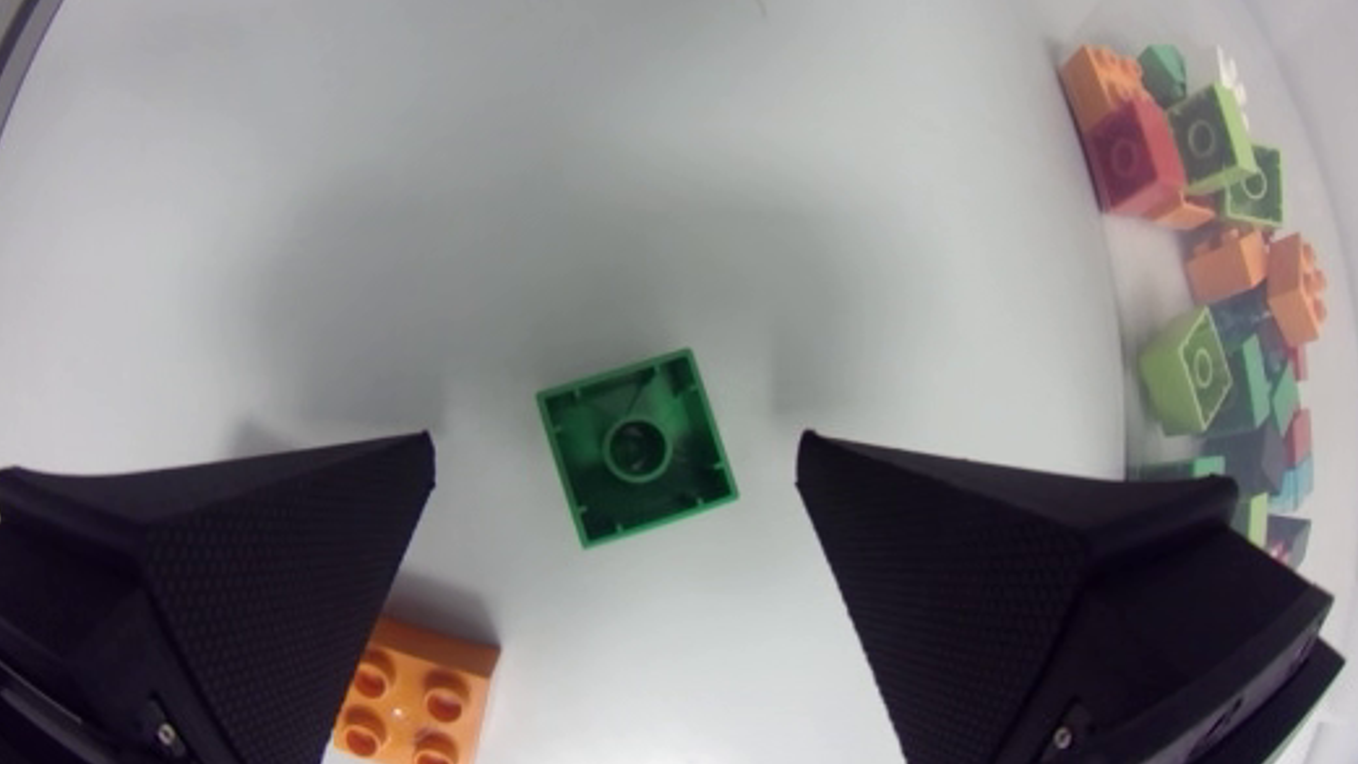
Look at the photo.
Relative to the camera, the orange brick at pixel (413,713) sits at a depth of 10 cm.
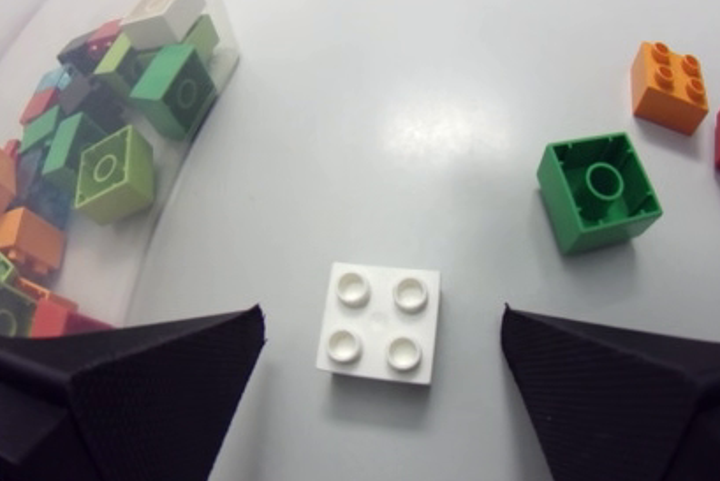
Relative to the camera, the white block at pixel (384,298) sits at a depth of 11 cm.
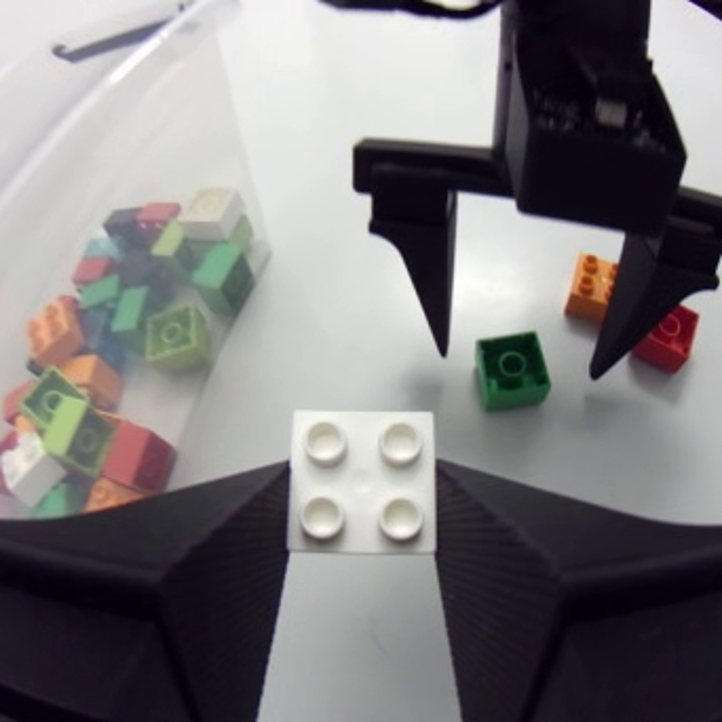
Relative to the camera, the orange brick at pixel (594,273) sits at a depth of 24 cm.
